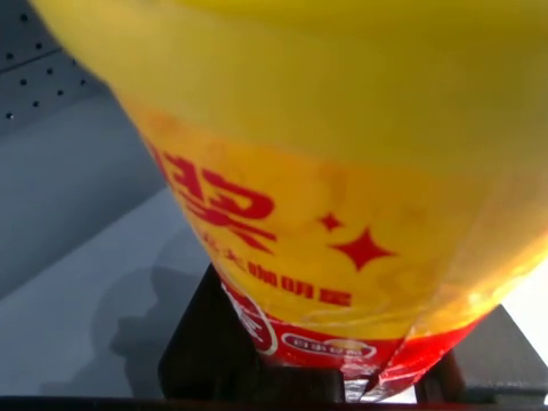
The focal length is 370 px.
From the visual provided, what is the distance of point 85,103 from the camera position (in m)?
0.37

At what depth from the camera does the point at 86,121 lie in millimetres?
355

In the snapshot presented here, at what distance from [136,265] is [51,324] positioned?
0.06 m

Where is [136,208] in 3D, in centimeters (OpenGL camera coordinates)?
(-10.7, -0.2, -30.2)

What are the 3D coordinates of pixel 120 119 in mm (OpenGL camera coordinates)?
(-144, 81, -365)

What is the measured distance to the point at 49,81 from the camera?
0.34 m

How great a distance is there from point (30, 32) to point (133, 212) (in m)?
0.16

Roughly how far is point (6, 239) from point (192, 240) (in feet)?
0.41

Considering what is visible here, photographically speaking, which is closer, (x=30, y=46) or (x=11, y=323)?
(x=11, y=323)

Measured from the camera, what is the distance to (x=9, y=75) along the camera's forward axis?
0.31 meters

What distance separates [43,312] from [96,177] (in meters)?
0.12

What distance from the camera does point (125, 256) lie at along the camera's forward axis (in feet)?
0.90

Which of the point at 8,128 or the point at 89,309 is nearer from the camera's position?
the point at 89,309

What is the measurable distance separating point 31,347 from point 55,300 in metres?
0.03

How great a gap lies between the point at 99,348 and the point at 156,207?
0.11 metres

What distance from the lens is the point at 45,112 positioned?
347 millimetres

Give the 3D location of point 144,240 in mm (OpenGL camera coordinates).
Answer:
(-95, -26, -285)

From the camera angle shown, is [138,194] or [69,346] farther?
[138,194]

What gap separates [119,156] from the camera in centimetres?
33.4

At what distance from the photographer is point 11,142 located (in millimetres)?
327

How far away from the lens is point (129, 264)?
0.889 feet
